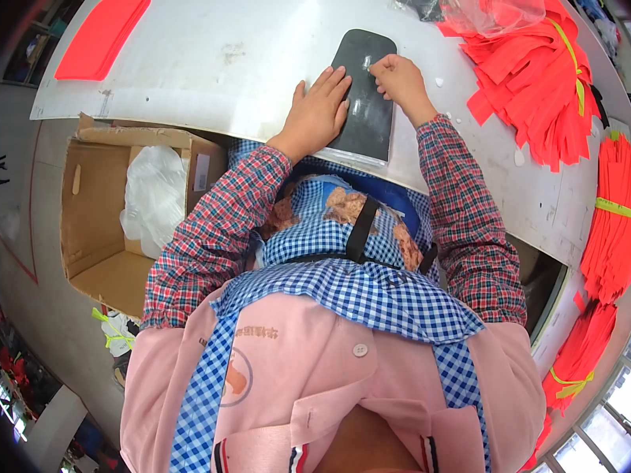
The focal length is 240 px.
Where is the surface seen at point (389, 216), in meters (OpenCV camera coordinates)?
(0.137, -0.038, 0.438)

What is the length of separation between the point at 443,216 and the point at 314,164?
322 millimetres

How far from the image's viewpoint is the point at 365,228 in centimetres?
34.4

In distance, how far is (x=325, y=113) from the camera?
12.76 inches

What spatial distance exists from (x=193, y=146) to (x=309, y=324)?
0.989 feet

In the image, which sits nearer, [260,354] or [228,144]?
[260,354]

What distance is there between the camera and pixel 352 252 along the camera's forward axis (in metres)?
0.312

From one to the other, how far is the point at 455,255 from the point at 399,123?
26.2 cm

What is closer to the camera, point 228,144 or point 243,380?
point 243,380

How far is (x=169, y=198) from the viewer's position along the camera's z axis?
57.3cm

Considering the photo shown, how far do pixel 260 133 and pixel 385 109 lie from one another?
0.218 metres

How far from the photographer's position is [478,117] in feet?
1.280

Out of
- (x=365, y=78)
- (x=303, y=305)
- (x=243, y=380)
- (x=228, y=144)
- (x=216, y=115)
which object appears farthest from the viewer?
(x=228, y=144)

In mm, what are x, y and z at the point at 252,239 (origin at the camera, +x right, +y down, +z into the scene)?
(-94, 5, 353)

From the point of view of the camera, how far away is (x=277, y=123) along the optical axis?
1.288 ft

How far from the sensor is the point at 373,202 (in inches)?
16.00

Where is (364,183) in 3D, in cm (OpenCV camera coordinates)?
(10.3, -11.4, 49.9)

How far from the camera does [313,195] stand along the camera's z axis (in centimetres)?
46.3

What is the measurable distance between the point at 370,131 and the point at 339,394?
369mm

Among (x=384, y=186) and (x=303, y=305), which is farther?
(x=384, y=186)

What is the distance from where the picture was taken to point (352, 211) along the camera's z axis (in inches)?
15.35

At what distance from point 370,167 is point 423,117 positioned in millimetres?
145

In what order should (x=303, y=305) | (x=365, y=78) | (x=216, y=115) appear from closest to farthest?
(x=303, y=305), (x=365, y=78), (x=216, y=115)
